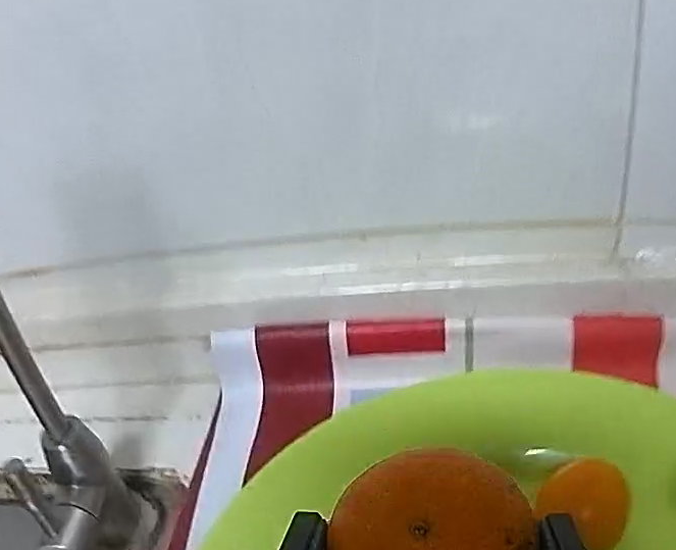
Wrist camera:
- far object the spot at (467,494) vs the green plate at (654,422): The green plate at (654,422)
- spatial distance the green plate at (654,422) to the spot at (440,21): 17 centimetres
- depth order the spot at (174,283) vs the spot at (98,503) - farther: The spot at (174,283)
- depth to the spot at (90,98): 24 centimetres
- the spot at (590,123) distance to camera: 23 centimetres
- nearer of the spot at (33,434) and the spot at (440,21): The spot at (440,21)
